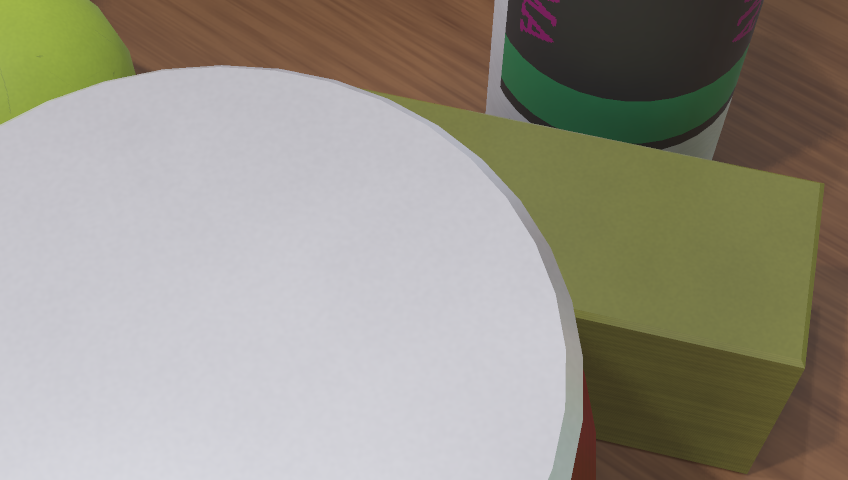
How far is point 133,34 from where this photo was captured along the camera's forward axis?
0.324m

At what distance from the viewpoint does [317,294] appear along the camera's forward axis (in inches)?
5.46

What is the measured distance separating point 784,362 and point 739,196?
34 millimetres

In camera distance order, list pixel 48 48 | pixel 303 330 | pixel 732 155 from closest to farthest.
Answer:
pixel 303 330 < pixel 48 48 < pixel 732 155

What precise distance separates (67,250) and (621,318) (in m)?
0.113

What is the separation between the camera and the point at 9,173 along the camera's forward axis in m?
0.147

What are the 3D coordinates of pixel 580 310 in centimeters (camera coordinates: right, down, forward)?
(2.7, 1.2, 22.8)

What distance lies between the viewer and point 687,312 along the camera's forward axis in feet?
0.749

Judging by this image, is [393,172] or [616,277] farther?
[616,277]

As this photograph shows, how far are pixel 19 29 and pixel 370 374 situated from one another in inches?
5.82

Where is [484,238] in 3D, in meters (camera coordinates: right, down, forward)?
(0.007, 0.000, 0.143)

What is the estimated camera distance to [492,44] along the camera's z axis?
0.917ft

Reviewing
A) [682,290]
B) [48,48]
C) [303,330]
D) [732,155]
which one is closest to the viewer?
[303,330]

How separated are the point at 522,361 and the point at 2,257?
2.23 inches

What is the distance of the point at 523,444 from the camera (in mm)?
130

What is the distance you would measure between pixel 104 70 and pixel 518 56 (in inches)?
3.24

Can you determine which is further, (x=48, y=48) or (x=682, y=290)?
(x=48, y=48)

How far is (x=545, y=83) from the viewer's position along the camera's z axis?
0.260 metres

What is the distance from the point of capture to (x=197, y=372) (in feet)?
0.438

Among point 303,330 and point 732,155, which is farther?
point 732,155

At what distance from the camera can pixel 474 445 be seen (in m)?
0.129

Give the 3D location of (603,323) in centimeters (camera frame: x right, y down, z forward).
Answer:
(3.1, 1.4, 22.8)

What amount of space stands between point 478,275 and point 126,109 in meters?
0.046
